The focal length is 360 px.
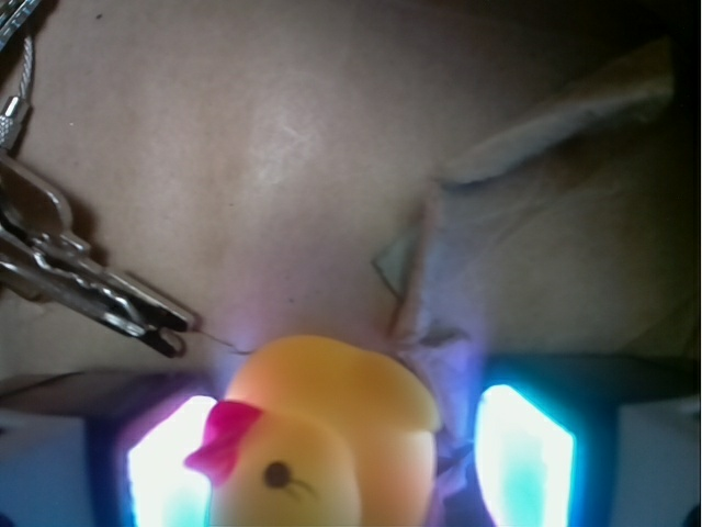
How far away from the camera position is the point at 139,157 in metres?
0.06

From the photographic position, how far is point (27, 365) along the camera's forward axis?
61 mm

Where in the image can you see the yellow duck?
(319, 440)

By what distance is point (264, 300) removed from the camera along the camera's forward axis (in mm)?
60

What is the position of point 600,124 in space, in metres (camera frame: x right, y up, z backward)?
(0.042, 0.023, -0.054)

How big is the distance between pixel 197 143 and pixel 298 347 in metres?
0.04

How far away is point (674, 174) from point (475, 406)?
5.2 centimetres

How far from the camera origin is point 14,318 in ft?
0.20

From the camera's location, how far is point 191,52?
5.7 cm

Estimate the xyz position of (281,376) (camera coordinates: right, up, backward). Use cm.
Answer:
(-0.9, -1.8, -6.2)

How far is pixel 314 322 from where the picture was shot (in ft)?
0.20

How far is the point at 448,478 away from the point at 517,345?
1.09 inches

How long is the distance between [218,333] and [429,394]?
37 mm

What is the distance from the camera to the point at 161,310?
5.7 cm

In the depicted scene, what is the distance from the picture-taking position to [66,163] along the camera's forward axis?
59 millimetres
